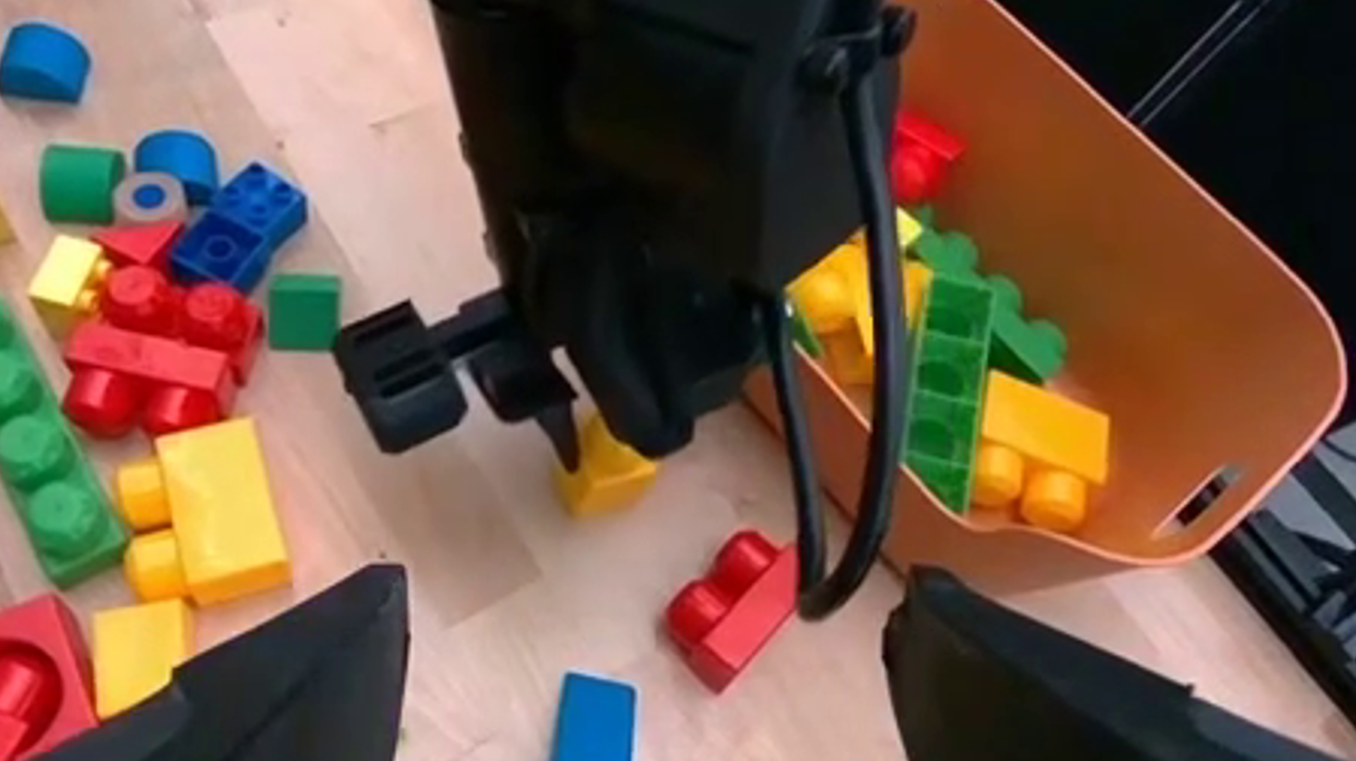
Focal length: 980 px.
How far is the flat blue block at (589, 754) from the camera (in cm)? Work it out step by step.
True span ≈ 3.3 cm
Edges: (547, 752), (634, 757)
Span in the image = √((634 − 547)² + (757 − 752)²) = 87 px
Depth = focal length × true span / span in the image = 980 × 3.3 / 87 = 37.2 cm
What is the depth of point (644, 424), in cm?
29.6
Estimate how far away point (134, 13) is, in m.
0.51
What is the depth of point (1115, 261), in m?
0.44
